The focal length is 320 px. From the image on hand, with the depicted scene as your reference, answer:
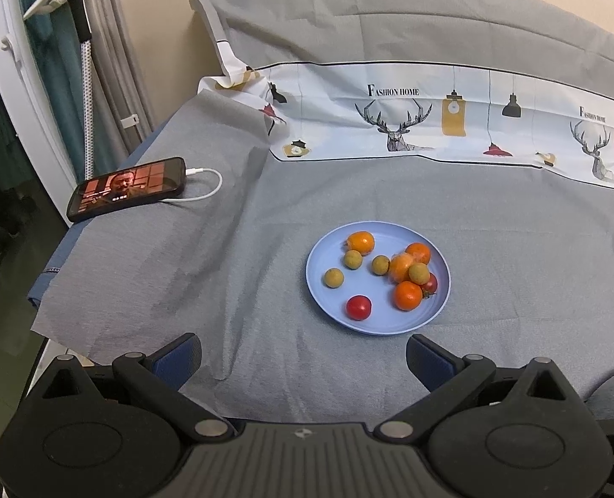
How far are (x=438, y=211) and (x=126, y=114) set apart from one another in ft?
2.677

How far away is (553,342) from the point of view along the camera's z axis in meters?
0.323

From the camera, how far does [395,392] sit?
32.3cm

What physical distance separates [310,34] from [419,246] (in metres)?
0.533

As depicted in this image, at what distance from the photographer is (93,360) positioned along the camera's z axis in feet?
0.707

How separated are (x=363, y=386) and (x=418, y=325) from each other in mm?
100

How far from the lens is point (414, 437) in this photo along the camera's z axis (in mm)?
55

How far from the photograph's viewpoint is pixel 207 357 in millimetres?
331

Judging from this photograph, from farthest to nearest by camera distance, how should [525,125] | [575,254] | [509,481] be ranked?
[525,125] → [575,254] → [509,481]

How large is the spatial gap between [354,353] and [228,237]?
238 millimetres

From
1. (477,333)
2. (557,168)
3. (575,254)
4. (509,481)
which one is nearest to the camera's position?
(509,481)

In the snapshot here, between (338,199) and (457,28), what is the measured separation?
521 millimetres

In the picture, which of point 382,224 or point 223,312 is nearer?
point 223,312

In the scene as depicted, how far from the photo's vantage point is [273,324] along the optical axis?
0.387 metres

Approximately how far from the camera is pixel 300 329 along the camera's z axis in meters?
0.381

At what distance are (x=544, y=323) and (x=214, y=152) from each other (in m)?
0.549

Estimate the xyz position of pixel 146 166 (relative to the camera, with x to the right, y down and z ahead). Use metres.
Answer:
(-0.211, -0.111, 0.369)

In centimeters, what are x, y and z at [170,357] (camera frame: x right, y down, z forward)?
(-5.2, 4.1, 10.7)

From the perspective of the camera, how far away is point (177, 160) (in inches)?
14.85

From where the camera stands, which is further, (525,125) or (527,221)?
(525,125)

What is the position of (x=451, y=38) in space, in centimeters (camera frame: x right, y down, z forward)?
(33.6, -49.5, 55.8)

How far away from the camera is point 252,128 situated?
1.740 ft

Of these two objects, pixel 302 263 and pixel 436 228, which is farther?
pixel 436 228
